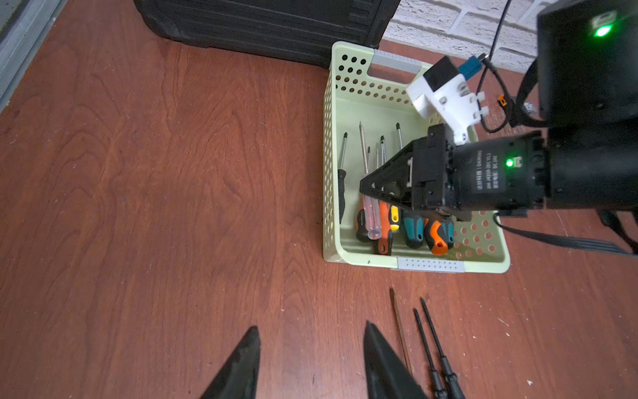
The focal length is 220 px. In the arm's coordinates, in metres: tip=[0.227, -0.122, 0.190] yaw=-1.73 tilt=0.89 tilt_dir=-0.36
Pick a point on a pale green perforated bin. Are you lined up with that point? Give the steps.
Pale green perforated bin: at (366, 98)
Going straight down, the gripper lands at: (279, 313)
Offset right in the image ≈ 0.137 m
Offset up in the image ≈ 0.327 m
Image right, in the arm's axes = (cos(yaw), sin(yaw)) = (cos(-1.73), sin(-1.73)) = (-0.159, -0.987)
Image up, in the arm's axes = (-sin(yaw), cos(yaw)) = (0.987, -0.159)
Move = offset right × image right + offset up × image up = 0.137 × (-0.159, -0.987) + 0.327 × (0.987, -0.159) = (0.301, -0.187) m
Goal = tip + move = (0.227, -0.122) + (0.301, -0.187) = (0.528, -0.309) m
Distance to move = √(0.301² + (-0.187)²) = 0.354 m
Lined up (within 0.02 m)? 0.354 ≥ 0.02, so no
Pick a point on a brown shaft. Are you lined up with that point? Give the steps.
Brown shaft: at (393, 297)
Going straight down, the gripper lands at: (279, 313)
Offset right in the image ≈ 0.147 m
Offset up in the image ≈ 0.016 m
Image right, in the arm's axes = (cos(yaw), sin(yaw)) = (cos(-1.73), sin(-1.73)) = (-0.159, -0.987)
Image up, in the arm's axes = (-sin(yaw), cos(yaw)) = (0.987, -0.159)
Move = offset right × image right + offset up × image up = 0.147 × (-0.159, -0.987) + 0.016 × (0.987, -0.159) = (-0.008, -0.148) m
Goal = tip + move = (0.227, -0.122) + (-0.008, -0.148) = (0.219, -0.270) m
Distance to move = √((-0.008)² + (-0.148)²) = 0.148 m
Lined up (within 0.02 m)? 0.148 ≥ 0.02, so no
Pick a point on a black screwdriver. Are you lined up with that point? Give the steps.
Black screwdriver: at (437, 378)
Going straight down, the gripper lands at: (279, 313)
Offset right in the image ≈ 0.188 m
Offset up in the image ≈ -0.069 m
Image right, in the arm's axes = (cos(yaw), sin(yaw)) = (cos(-1.73), sin(-1.73)) = (-0.159, -0.987)
Image up, in the arm's axes = (-sin(yaw), cos(yaw)) = (0.987, -0.159)
Move = offset right × image right + offset up × image up = 0.188 × (-0.159, -0.987) + (-0.069) × (0.987, -0.159) = (-0.098, -0.175) m
Goal = tip + move = (0.227, -0.122) + (-0.098, -0.175) = (0.129, -0.297) m
Distance to move = √((-0.098)² + (-0.175)²) = 0.201 m
Lined up (within 0.02 m)? 0.201 ≥ 0.02, so no
